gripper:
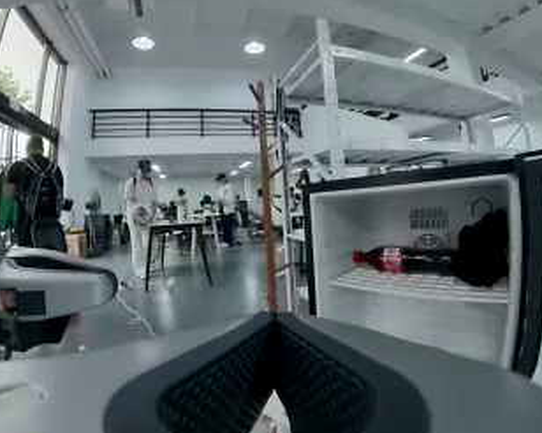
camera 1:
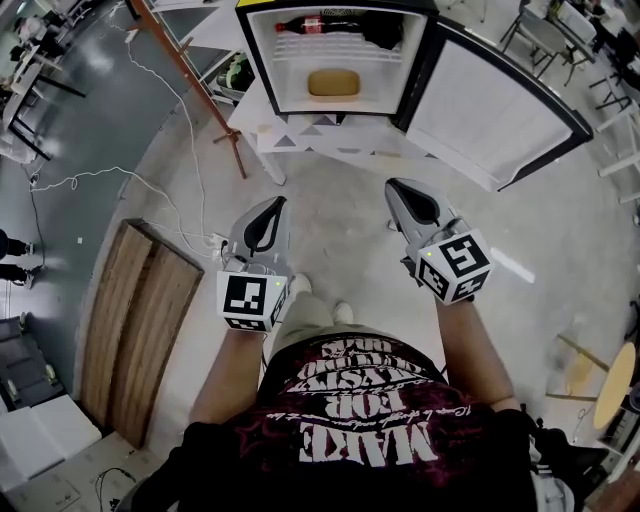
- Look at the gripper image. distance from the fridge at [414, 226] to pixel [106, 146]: 7.36 meters.
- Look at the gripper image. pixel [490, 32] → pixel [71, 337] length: 4.96 meters.
